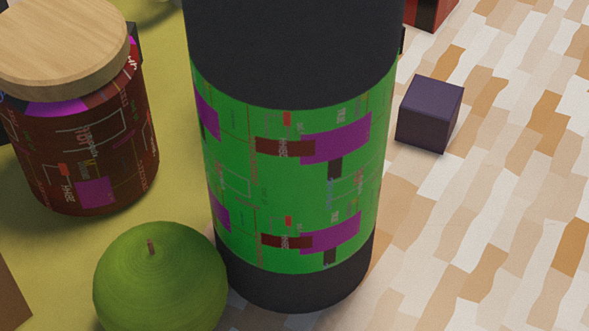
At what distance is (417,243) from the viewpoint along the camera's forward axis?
439 millimetres

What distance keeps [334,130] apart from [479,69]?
26.0 centimetres

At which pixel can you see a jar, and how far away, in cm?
[76,105], 38.2 cm

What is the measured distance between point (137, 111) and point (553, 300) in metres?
0.247

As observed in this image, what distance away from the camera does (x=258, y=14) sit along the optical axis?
0.847ft

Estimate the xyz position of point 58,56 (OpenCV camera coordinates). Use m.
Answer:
(-0.116, -0.054, 0.379)

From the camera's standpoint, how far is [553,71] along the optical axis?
531 millimetres

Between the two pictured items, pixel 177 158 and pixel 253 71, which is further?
pixel 177 158

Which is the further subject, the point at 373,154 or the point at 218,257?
the point at 218,257

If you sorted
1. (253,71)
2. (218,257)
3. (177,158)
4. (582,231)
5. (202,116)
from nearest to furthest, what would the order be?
1. (253,71)
2. (202,116)
3. (218,257)
4. (582,231)
5. (177,158)

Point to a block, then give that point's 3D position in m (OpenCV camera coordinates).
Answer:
[428,113], at (0.081, -0.031, 0.461)

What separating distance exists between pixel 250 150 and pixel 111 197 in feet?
0.498

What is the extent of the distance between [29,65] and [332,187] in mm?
163

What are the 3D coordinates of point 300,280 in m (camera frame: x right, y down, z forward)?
(0.003, 0.057, 0.384)

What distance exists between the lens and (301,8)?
255 millimetres

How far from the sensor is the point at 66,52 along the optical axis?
38.1 centimetres

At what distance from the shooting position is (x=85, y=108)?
0.383 metres

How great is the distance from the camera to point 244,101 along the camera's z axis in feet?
0.962

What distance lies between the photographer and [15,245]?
43.8 cm
